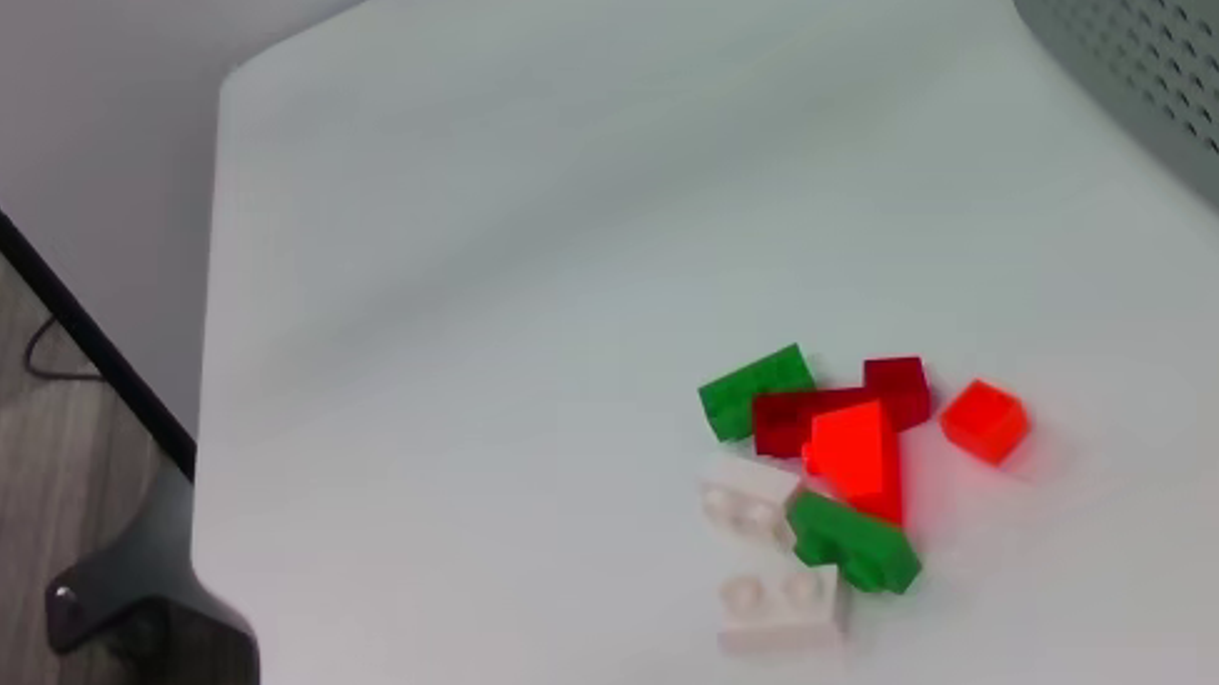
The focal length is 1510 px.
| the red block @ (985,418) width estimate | 1.9 cm. |
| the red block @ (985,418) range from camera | 38.3 cm. |
